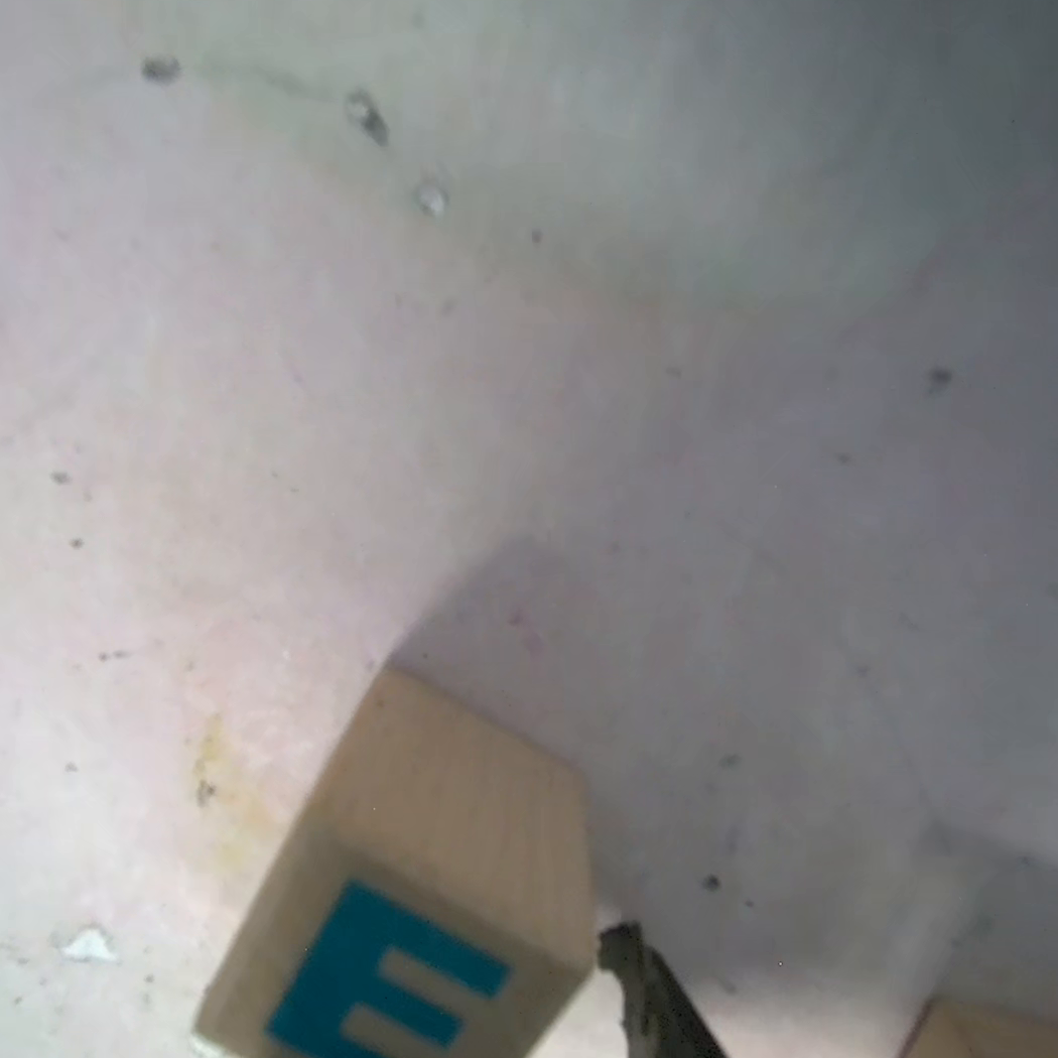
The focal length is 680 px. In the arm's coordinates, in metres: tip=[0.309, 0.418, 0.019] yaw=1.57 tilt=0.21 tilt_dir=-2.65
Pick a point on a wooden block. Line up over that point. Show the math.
Wooden block: pixel (410, 957)
Where the gripper would land: (477, 976)
Error right in the image ~ -0.003 m
Error up in the image ~ 0.030 m
Image right, in the arm's axes = (cos(yaw), sin(yaw)) = (cos(1.57), sin(1.57)) = (0.001, 1.000)
Image up, in the arm's axes = (-sin(yaw), cos(yaw)) = (-1.000, 0.001)
Move = error right * image right + error up * image up = -0.003 * (0.001, 1.000) + 0.030 * (-1.000, 0.001) = (-0.030, -0.003) m
New position = tip + move = (0.309, 0.418) + (-0.030, -0.003) = (0.279, 0.415) m
Length of the move = sqrt((-0.030)**2 + (-0.003)**2) = 0.030 m
Lined up already (within 0.02 m)? 0.030 >= 0.02, so no
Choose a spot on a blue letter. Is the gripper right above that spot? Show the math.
Blue letter: pixel (337, 982)
Where the gripper would land: (477, 976)
Error right in the image ~ -0.010 m
Error up in the image ~ 0.027 m
Image right, in the arm's axes = (cos(yaw), sin(yaw)) = (cos(1.57), sin(1.57)) = (0.001, 1.000)
Image up, in the arm's axes = (-sin(yaw), cos(yaw)) = (-1.000, 0.001)
Move = error right * image right + error up * image up = -0.010 * (0.001, 1.000) + 0.027 * (-1.000, 0.001) = (-0.027, -0.010) m
New position = tip + move = (0.309, 0.418) + (-0.027, -0.010) = (0.282, 0.408) m
Length of the move = sqrt((-0.027)**2 + (-0.010)**2) = 0.029 m
Lined up (within 0.02 m)? 0.029 >= 0.02, so no
